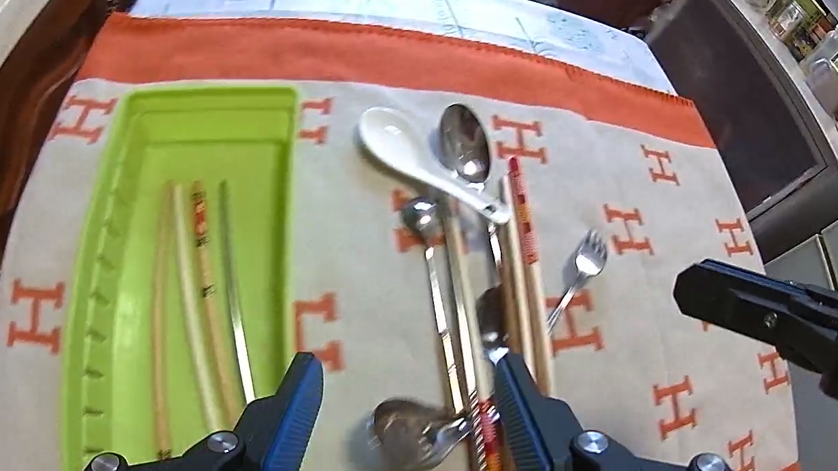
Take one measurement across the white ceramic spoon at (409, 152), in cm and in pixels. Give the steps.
True span ≈ 9.9 cm
Endpoints: (364, 112), (472, 209)
Span in the image = √((472 - 364)² + (209 - 112)²) = 145 px
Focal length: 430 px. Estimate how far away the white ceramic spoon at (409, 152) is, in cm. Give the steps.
Depth = focal length × true span / span in the image = 430 × 9.9 / 145 = 29.4 cm
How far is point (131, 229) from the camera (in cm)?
21.3
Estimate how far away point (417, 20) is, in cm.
36.6
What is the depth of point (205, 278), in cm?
21.4
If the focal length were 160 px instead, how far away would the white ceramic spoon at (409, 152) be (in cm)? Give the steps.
Depth = focal length × true span / span in the image = 160 × 9.9 / 145 = 10.9 cm
